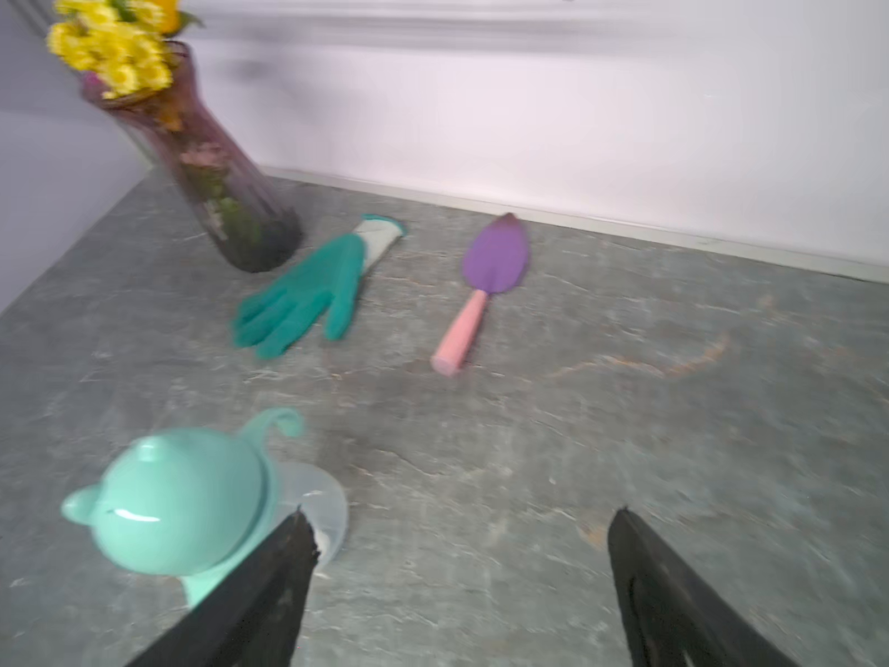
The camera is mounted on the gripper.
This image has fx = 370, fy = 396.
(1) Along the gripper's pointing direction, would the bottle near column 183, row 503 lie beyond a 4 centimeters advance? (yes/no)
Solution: yes
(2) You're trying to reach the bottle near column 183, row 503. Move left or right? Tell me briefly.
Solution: It's left for the bottle near column 183, row 503.
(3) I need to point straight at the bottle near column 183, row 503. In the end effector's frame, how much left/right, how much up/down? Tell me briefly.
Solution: It's 13.3 centimeters left and 6.3 centimeters down.
